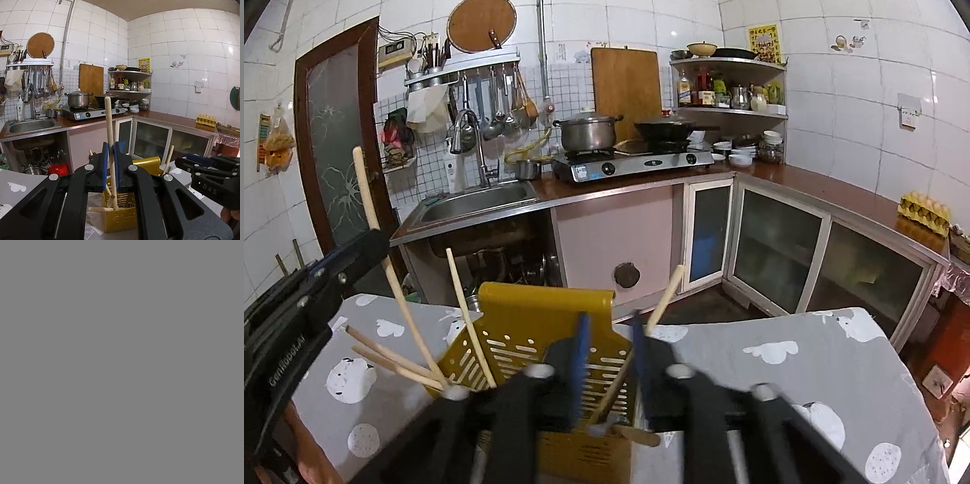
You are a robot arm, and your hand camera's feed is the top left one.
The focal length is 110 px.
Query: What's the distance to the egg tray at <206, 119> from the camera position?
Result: That's 43.8 in.
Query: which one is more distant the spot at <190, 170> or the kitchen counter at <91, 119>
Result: The kitchen counter at <91, 119> is more distant.
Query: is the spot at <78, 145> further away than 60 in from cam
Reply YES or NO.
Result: NO.
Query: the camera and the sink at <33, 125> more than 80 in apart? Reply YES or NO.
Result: NO.
